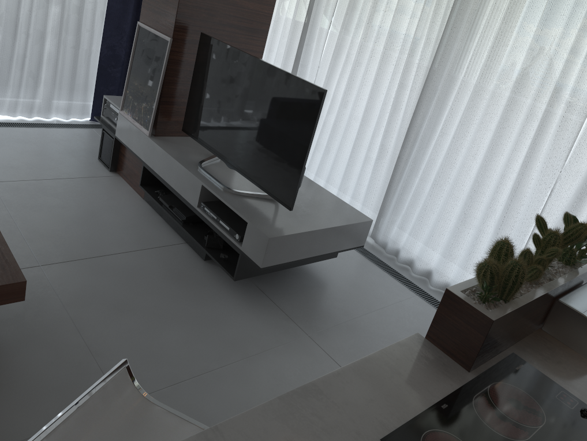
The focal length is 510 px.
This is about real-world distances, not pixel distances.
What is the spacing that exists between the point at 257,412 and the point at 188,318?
152 centimetres

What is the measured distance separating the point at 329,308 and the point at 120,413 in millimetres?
1955

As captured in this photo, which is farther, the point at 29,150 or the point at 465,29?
the point at 29,150

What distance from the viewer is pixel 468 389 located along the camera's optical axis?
1.59 metres

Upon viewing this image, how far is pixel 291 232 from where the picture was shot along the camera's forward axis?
2.82 m

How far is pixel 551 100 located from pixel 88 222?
297 centimetres

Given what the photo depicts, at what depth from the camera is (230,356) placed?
2578 millimetres

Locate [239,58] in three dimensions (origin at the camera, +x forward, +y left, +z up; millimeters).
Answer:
(3037, 328, 984)

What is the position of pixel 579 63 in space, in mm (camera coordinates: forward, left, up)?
(2903, -1666, 910)

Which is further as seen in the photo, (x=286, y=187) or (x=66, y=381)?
(x=286, y=187)

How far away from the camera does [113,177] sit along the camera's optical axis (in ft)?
13.1

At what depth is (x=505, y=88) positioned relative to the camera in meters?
3.24

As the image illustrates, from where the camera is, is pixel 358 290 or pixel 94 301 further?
pixel 358 290

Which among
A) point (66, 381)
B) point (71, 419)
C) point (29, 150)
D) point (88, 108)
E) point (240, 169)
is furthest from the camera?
point (88, 108)

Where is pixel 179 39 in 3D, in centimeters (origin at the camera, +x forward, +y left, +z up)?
(334, 77, 121)

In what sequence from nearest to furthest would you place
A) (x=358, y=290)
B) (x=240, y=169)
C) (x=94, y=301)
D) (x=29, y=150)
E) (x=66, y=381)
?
(x=66, y=381)
(x=94, y=301)
(x=240, y=169)
(x=358, y=290)
(x=29, y=150)

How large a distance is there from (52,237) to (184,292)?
0.88m

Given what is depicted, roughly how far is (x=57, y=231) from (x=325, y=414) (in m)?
2.38

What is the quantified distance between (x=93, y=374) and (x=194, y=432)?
1.10 meters

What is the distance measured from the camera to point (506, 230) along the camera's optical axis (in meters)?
3.32

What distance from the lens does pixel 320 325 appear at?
9.85 ft

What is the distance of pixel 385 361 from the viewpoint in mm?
1609

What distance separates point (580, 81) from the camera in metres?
2.88
